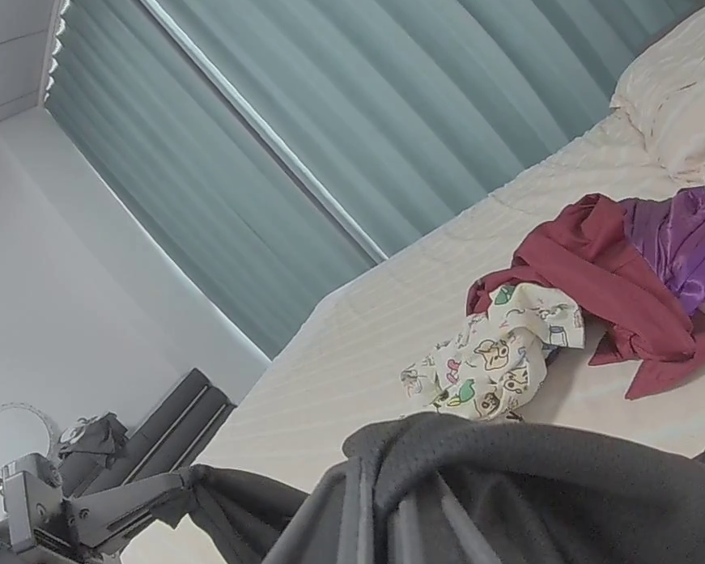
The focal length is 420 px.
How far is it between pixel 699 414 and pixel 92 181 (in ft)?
11.738

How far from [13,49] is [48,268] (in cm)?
156.7

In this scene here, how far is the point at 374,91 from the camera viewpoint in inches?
64.31

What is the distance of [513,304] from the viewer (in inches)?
19.19

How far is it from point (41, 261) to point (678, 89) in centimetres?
363.2

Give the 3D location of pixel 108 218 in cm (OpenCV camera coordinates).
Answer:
(-184.3, -45.4, 288.7)

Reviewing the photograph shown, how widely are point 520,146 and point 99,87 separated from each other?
2.604 m

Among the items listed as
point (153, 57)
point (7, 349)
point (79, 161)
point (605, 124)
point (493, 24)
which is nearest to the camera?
point (605, 124)

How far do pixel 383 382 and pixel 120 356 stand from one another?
2.677 m

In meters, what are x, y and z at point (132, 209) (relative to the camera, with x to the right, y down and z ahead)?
(-1.691, -0.533, 2.972)

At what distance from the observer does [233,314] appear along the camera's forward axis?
10.347ft

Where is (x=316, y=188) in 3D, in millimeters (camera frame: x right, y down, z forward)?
(-185, -470, 2075)

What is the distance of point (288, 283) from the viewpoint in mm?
2620

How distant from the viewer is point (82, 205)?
2.783 m

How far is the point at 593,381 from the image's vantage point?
1.450 feet

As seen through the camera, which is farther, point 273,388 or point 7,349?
point 7,349

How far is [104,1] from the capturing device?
6.282ft

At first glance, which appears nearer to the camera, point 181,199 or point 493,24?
point 493,24

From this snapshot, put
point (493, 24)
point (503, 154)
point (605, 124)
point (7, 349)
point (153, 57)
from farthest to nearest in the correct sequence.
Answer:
point (7, 349), point (153, 57), point (503, 154), point (493, 24), point (605, 124)

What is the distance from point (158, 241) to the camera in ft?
10.046

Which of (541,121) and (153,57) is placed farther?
(153,57)

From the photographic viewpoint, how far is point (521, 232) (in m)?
0.896

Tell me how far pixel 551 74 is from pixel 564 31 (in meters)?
0.160
